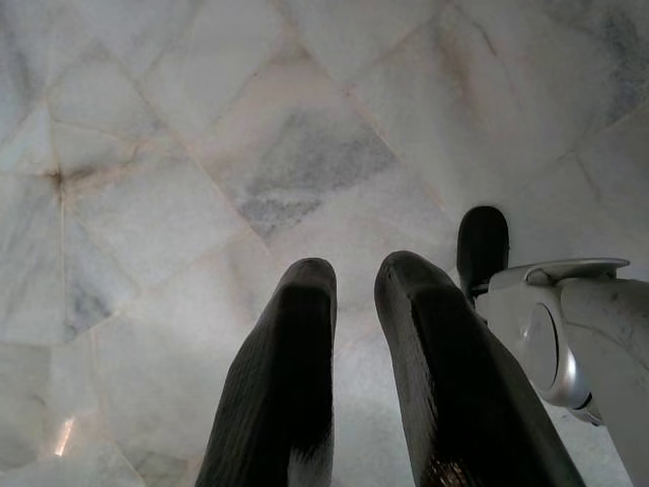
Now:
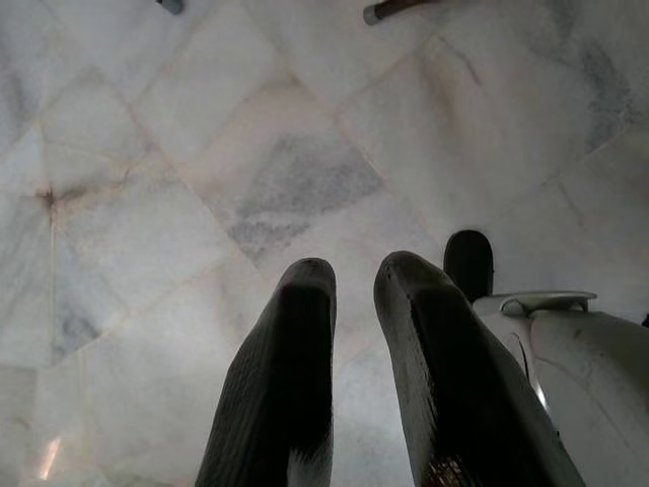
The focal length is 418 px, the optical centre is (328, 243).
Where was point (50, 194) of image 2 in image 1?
[58, 173]
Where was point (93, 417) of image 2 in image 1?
[107, 395]
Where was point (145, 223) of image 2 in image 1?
[154, 202]
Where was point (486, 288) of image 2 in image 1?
[502, 264]
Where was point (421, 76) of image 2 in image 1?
[435, 47]
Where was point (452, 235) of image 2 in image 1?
[467, 212]
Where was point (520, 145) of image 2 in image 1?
[537, 118]
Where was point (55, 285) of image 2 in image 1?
[66, 265]
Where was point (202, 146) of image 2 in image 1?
[210, 123]
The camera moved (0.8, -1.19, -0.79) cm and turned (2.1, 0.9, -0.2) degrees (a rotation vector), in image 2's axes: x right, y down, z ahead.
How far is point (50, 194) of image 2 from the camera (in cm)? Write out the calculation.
Match in image 1: (58, 173)
Lens distortion: small
Without the rotation = (58, 173) rotated by (-2.1, -0.9, 0.2) degrees = (50, 187)
Shift in y = 187 - 194 = -7 px, too small to triangulate
Depth: about 76.5 cm
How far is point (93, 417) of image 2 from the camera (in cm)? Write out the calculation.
Match in image 1: (107, 395)
Lens distortion: small
Without the rotation = (107, 395) rotated by (-2.1, -0.9, 0.2) degrees = (95, 413)
Shift in y = 413 - 417 = -4 px, too small to triangulate
Depth: about 76.2 cm
